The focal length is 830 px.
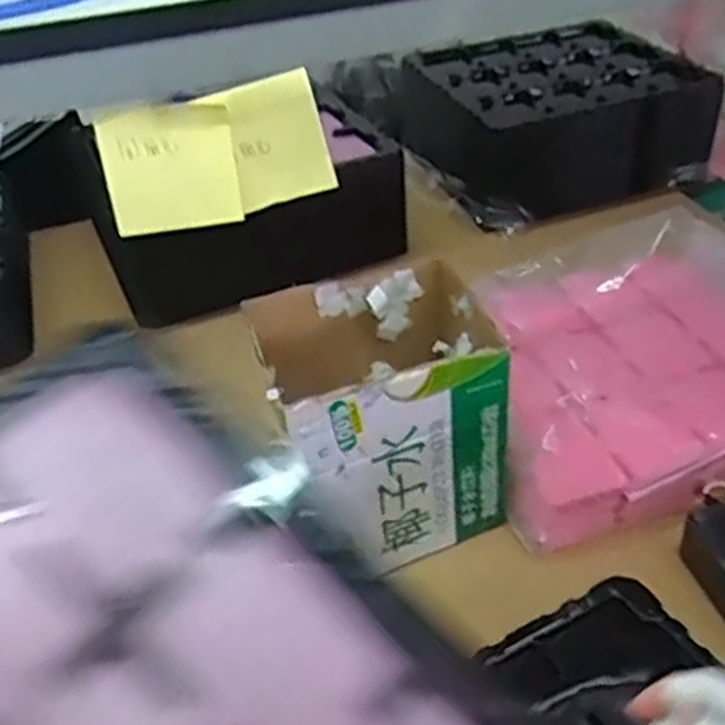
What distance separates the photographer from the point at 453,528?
0.727 metres

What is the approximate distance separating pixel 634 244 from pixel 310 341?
49.7 centimetres

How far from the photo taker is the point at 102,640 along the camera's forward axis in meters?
0.342

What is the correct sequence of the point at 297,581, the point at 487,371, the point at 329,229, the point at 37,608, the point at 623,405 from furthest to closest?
1. the point at 329,229
2. the point at 623,405
3. the point at 487,371
4. the point at 297,581
5. the point at 37,608

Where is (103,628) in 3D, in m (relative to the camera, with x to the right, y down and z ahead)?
(-0.106, 0.109, 0.345)

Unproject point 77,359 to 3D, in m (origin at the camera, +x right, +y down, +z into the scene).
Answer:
(-0.137, -0.001, 0.401)

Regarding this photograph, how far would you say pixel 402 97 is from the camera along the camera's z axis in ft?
4.243

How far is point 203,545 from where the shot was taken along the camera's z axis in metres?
0.369

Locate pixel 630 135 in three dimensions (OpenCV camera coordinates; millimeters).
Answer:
(402, -341, 1218)

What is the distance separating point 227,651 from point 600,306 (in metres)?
0.656

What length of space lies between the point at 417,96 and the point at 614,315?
1.787 feet

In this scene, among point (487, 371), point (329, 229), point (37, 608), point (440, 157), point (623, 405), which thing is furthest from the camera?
point (440, 157)

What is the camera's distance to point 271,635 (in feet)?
1.189

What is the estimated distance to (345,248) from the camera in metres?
1.112

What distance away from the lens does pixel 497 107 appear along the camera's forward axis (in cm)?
112.1

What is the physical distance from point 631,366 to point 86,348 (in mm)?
586

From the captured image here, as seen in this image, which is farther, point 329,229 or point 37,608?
point 329,229

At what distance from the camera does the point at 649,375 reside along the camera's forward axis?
80.8cm

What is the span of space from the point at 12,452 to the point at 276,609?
13.5cm

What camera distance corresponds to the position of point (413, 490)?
67.9 cm

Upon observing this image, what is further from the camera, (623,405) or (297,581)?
(623,405)

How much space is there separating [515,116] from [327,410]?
2.282ft

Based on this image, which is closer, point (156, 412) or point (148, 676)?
point (148, 676)
